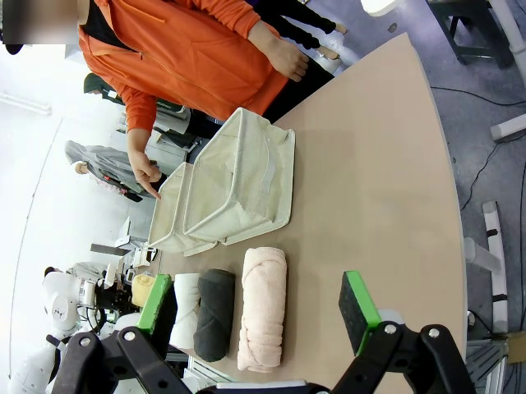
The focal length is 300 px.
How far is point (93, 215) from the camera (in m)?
4.928
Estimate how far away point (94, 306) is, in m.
0.719
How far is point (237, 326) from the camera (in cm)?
61.1
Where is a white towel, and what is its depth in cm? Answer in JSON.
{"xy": [185, 282], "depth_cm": 78.2}
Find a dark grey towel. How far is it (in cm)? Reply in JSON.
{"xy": [216, 283], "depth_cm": 63.5}
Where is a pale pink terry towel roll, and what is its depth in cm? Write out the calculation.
Position in the image: (264, 281)
Opposite edges: (243, 308), (284, 310)
Size in the image = sqrt((284 - 243)^2 + (310 - 308)^2) = 41 px
Physical size: about 7.0 cm
Distance from the camera = focal length * physical size / size in the image = 300 * 7.0 / 41 = 51.2 cm
